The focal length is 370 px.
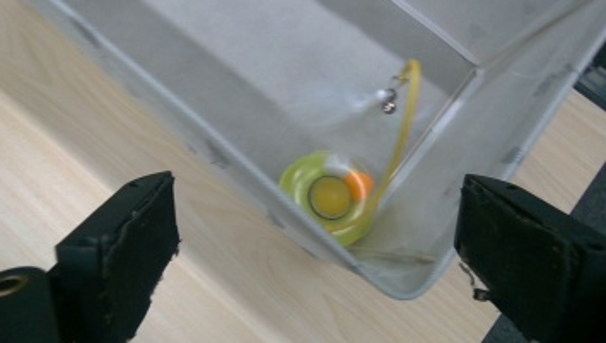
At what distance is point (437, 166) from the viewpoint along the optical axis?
1.006 ft

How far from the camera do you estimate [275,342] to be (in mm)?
348

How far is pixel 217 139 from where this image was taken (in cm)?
17.3

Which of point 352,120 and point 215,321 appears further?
point 352,120

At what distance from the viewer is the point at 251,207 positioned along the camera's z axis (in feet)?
1.211

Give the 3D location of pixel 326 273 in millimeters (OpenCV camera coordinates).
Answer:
(23, 100, 363)

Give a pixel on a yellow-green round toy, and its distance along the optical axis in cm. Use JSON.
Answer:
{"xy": [332, 197], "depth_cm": 32.2}

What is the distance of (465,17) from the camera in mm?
378

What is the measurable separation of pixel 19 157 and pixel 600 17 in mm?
489

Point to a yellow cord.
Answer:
(408,115)

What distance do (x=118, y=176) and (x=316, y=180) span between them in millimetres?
202

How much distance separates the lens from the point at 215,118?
376mm

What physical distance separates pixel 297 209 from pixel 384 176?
0.223 m

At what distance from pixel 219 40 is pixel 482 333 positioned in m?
0.397

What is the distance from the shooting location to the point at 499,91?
11.85 inches

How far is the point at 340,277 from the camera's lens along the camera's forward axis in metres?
0.363

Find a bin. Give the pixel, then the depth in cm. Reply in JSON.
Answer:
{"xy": [250, 113], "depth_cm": 38.1}

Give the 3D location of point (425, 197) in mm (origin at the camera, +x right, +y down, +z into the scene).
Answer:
(89, 19, 276)

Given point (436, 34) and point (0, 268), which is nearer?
point (0, 268)

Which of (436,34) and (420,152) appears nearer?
(420,152)
